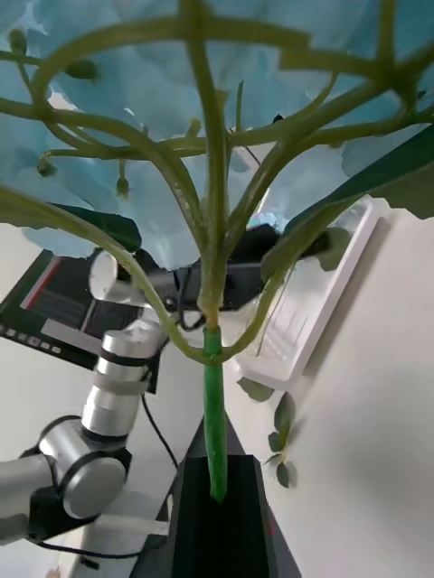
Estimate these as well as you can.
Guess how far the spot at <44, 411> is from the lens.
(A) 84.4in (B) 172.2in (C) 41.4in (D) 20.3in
(A)
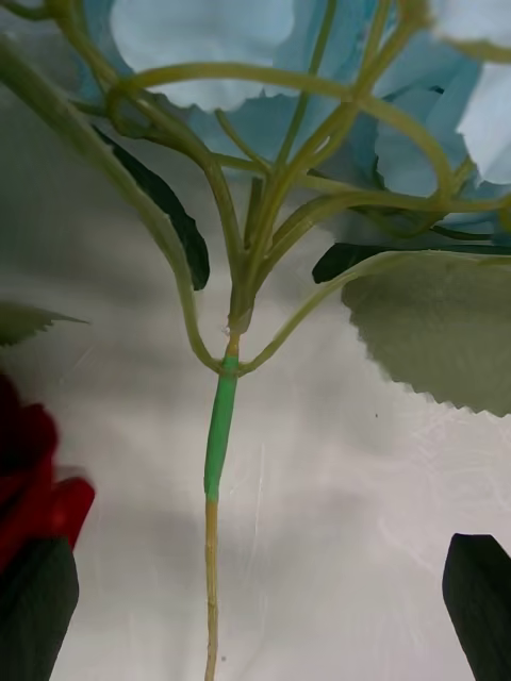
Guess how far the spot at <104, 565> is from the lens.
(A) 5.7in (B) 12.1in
(A)
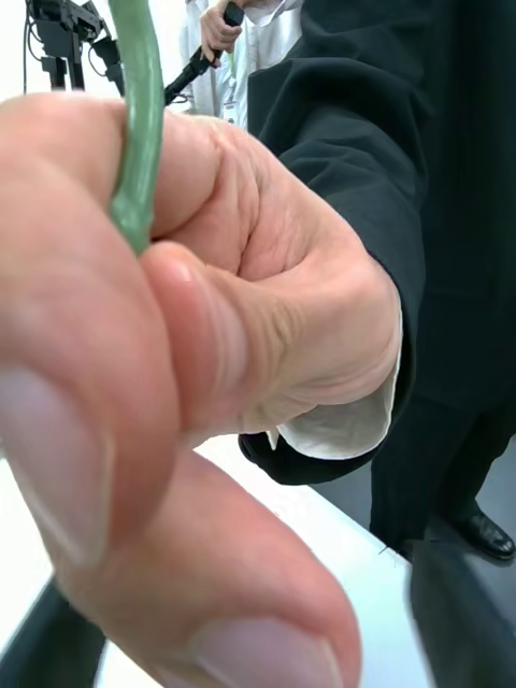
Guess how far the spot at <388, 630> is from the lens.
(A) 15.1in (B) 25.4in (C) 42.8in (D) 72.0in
(A)
